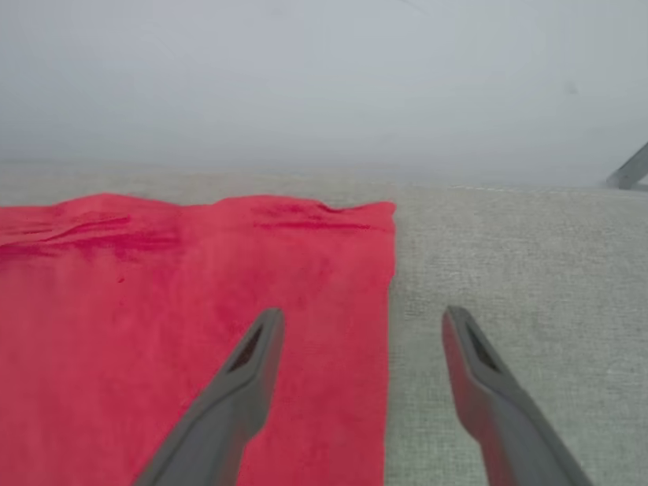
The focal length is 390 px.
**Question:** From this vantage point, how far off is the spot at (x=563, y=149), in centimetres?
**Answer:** 32.0 centimetres

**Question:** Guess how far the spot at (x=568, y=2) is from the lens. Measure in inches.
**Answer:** 8.2 inches

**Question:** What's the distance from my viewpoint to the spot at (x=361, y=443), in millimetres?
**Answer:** 182 millimetres

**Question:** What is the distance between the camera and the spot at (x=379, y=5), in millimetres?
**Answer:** 220 millimetres

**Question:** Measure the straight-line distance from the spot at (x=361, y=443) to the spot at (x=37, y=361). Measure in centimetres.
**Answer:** 17.1 centimetres

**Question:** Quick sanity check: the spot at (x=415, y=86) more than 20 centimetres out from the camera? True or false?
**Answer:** true

